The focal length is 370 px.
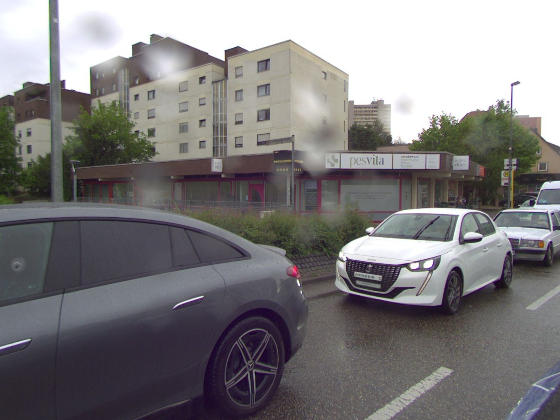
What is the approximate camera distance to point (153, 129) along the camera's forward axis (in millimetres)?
54947

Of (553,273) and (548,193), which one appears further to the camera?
(548,193)

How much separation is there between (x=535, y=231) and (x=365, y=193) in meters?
12.5

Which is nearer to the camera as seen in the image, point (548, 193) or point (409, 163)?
point (548, 193)

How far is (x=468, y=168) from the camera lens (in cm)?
2799

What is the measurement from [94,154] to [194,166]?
58.4 ft

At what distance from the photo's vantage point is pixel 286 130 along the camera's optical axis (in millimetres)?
40708

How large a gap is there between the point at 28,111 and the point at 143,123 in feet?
67.7

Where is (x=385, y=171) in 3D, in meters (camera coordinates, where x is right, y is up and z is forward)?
(6.15, 2.17, 22.44)

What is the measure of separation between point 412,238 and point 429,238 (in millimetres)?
273

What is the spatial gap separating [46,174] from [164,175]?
116 ft

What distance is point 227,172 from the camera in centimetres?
2447

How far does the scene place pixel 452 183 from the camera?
35.1 m

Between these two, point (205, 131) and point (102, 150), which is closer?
point (102, 150)

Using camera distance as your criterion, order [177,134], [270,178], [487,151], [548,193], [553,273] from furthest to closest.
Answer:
[177,134], [487,151], [270,178], [548,193], [553,273]

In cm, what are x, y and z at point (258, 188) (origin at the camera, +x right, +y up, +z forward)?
(-141, 137, 2412)

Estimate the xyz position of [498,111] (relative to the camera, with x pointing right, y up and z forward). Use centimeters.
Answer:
(2429, 1066, 4384)

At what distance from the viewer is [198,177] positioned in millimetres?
27264

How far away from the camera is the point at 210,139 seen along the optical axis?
47139 millimetres

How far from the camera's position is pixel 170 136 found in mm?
51419

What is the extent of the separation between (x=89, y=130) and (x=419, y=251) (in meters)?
40.4

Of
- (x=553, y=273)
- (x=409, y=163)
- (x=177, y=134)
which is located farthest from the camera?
(x=177, y=134)

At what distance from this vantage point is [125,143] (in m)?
39.6
